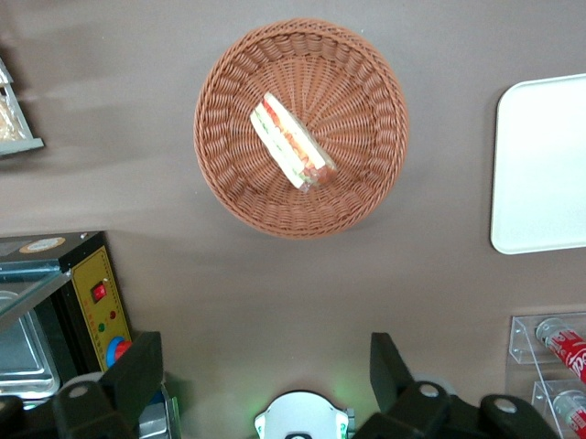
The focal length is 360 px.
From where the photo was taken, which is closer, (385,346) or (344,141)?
(385,346)

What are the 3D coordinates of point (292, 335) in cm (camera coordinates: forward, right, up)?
(65.5, -0.5, -20.5)

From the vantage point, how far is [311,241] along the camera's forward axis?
0.593 metres

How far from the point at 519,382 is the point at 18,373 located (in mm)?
882

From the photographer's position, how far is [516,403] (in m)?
0.095

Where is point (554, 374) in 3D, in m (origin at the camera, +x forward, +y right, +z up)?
(0.660, 0.484, -0.281)

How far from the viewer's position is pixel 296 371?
2.240 feet

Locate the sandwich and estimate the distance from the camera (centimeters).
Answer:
(291, 141), 44.4 centimeters

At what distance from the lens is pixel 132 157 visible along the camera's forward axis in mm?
555

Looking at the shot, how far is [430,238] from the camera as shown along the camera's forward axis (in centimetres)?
58.4

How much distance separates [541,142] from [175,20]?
0.559 meters

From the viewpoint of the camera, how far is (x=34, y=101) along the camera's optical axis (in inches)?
20.94

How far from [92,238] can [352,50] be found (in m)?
0.478

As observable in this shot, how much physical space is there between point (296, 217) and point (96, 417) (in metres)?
0.463

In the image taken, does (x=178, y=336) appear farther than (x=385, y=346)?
Yes

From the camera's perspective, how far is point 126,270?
0.622m

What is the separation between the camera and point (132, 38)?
499mm

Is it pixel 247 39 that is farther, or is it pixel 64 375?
pixel 64 375

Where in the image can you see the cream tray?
(540, 165)

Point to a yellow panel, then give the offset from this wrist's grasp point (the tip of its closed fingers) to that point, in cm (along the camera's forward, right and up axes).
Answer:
(96, 303), offset (39.2, -30.1, -7.2)

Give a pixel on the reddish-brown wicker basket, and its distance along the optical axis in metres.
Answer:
[230, 183], 0.531 metres
